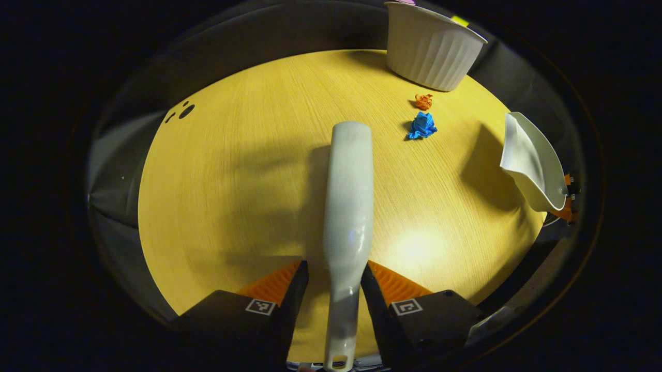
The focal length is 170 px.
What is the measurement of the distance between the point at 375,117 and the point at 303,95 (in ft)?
0.40

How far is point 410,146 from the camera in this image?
7.27 inches

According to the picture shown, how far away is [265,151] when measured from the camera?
0.19m

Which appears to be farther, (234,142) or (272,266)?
(234,142)

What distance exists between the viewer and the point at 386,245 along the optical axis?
0.14 meters

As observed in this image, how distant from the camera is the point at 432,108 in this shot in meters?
0.21

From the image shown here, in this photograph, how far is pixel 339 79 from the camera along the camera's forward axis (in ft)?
0.79

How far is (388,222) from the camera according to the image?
0.503 feet

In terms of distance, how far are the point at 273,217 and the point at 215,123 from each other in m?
0.22

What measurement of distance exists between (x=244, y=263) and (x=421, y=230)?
0.19 metres

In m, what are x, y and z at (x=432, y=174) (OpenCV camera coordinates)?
(0.122, -0.019, 0.171)

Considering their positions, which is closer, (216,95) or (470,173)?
(470,173)

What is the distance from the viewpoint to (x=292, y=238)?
0.491 feet

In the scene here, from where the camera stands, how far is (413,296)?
7.5cm

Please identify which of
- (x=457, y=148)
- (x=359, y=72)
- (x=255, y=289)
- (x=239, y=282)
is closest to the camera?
(x=255, y=289)

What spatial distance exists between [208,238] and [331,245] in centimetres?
15.2

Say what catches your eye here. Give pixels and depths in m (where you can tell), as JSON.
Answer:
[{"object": "wooden table", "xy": [232, 196], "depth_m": 0.166}, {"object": "dustpan", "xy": [532, 160]}, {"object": "small white broom", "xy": [347, 196]}, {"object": "blue crumpled paper", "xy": [422, 125], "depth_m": 0.168}]

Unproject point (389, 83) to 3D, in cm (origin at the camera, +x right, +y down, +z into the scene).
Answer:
(11.2, -22.9, 24.1)
